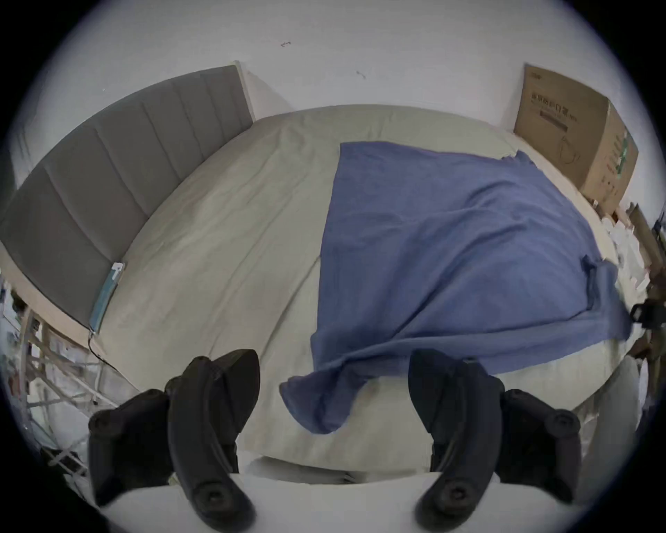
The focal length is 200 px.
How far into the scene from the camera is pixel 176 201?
0.369m

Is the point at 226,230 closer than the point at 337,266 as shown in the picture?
No

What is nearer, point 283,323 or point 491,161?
point 283,323

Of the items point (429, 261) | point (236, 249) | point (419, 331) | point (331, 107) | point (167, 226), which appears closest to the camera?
point (419, 331)

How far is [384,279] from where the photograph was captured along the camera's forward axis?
184mm

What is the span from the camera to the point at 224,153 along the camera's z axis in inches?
20.30

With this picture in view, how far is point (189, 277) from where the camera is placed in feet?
0.711

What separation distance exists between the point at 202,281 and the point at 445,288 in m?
0.275

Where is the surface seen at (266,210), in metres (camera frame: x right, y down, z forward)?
(-0.099, -0.085, 0.276)

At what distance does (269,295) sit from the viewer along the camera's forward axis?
0.628 feet

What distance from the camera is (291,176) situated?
32.9 centimetres

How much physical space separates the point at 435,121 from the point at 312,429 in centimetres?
88.9

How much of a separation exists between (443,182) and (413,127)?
347mm

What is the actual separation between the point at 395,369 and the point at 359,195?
230 mm

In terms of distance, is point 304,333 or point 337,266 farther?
point 337,266

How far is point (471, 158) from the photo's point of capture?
0.332 meters

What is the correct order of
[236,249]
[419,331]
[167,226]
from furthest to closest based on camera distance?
[167,226]
[236,249]
[419,331]

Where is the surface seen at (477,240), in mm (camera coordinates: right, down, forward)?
(176, -33, 198)

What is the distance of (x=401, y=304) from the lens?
170mm

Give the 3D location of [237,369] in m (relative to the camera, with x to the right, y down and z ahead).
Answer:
(-0.045, 0.048, 0.078)

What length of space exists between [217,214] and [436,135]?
58.3cm

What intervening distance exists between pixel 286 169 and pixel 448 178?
11.99 inches

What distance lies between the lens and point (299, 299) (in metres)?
0.186
